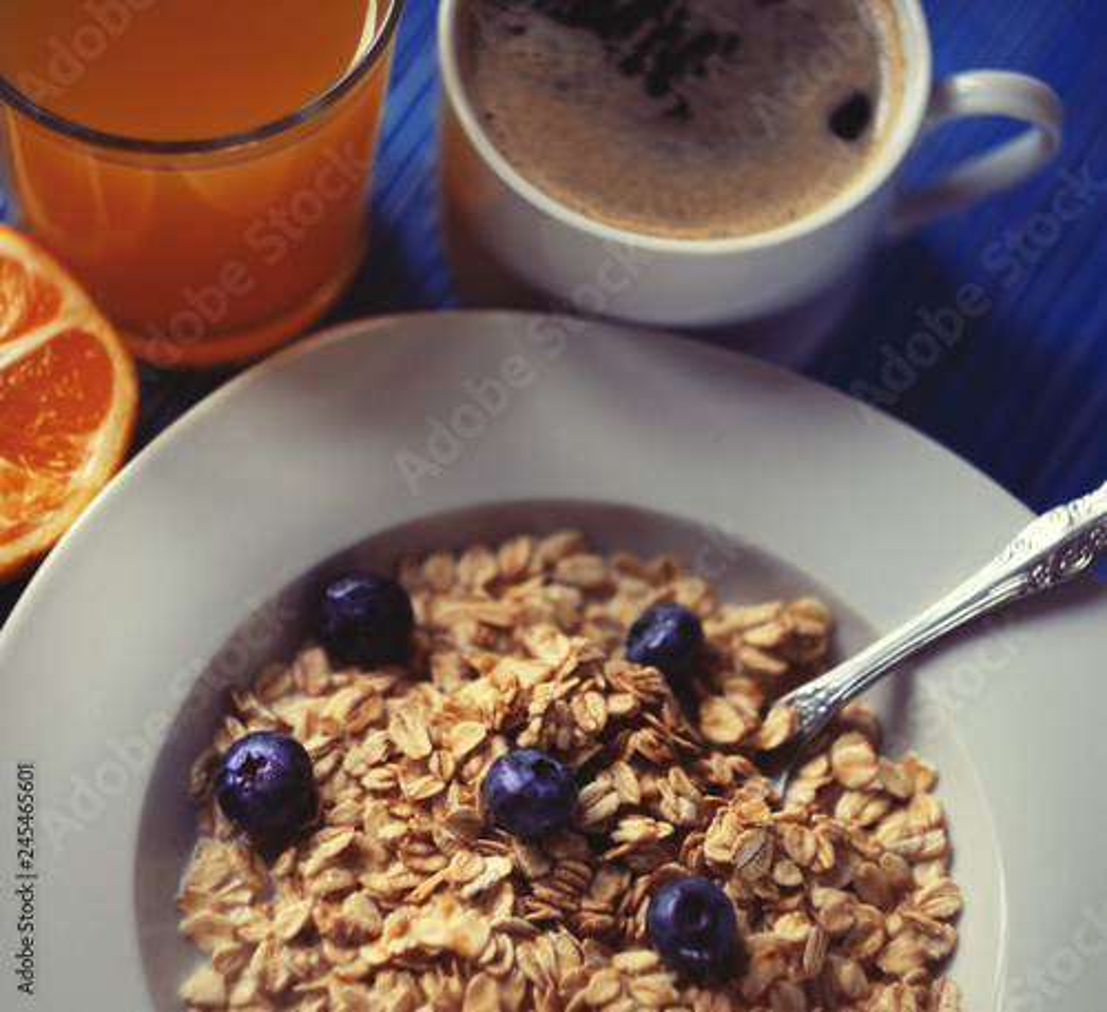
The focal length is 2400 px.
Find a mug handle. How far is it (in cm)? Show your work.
Position in the image: (995, 160)
Endpoints: (893, 235), (1041, 83)
Size in pixels = sqrt((1041 - 893)^2 + (235 - 83)^2) = 212 px
Actual size ≈ 3.4 cm
Distance from the camera = focal length * actual size / size in pixels = 2400 * 3.4 / 212 = 38.5 cm
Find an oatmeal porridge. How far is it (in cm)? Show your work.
Position in the image: (618, 844)
Endpoints: (200, 804), (944, 824)
Size in pixels = sqrt((944 - 200)^2 + (824 - 804)^2) = 744 px
Actual size ≈ 11.4 cm
Distance from the camera = focal length * actual size / size in pixels = 2400 * 11.4 / 744 = 36.8 cm
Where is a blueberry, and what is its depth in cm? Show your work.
Position in the image: (266, 782)
Endpoints: (235, 742), (297, 827)
Size in pixels = sqrt((297 - 235)^2 + (827 - 742)^2) = 105 px
Actual size ≈ 1.6 cm
Distance from the camera = focal length * actual size / size in pixels = 2400 * 1.6 / 105 = 36.6 cm
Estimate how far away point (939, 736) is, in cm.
38.1
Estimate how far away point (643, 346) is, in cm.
39.1
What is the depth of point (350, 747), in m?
0.377
